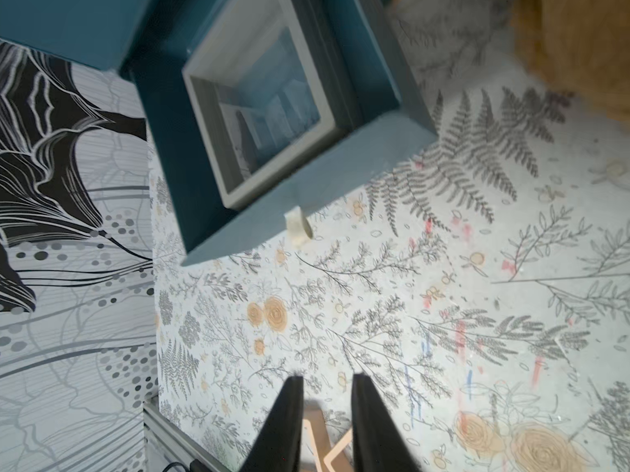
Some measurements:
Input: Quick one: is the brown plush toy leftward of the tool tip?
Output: no
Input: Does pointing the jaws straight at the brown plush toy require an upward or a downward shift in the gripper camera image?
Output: Move up in the image.
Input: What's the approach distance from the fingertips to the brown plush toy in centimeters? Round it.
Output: 6 centimetres.
